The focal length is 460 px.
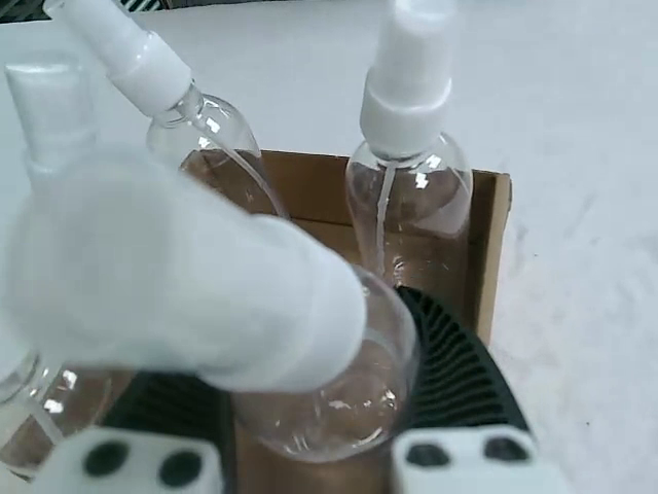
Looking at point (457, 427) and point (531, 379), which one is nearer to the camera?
point (457, 427)

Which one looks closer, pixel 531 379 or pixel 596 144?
pixel 531 379

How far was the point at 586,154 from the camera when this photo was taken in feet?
0.869

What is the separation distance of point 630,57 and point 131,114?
36.2cm

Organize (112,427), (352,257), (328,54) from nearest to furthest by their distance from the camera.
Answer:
(112,427) < (352,257) < (328,54)

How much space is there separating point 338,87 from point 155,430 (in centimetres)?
30.1

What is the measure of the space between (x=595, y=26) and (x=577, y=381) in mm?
272

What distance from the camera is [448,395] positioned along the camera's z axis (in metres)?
0.092

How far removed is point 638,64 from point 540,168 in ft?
0.385

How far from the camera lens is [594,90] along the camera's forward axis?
0.970ft

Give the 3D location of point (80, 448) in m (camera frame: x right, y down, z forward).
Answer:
(-0.042, 0.032, 0.075)

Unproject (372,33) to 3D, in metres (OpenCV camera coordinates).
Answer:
(0.028, -0.173, 0.377)

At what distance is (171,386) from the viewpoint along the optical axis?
3.68 inches

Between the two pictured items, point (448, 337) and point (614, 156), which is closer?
point (448, 337)

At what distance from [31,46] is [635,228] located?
559 mm

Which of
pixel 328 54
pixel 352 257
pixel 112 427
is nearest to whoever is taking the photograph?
pixel 112 427

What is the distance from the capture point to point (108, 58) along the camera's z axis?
14.1 centimetres

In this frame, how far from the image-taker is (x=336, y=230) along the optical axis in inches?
10.04

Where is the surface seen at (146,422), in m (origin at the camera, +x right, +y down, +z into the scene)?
(-0.034, 0.031, 0.083)

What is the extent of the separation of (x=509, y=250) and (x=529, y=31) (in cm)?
20.2

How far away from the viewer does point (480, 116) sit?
0.299m

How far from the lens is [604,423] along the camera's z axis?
0.184 metres

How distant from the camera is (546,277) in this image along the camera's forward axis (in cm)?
22.5
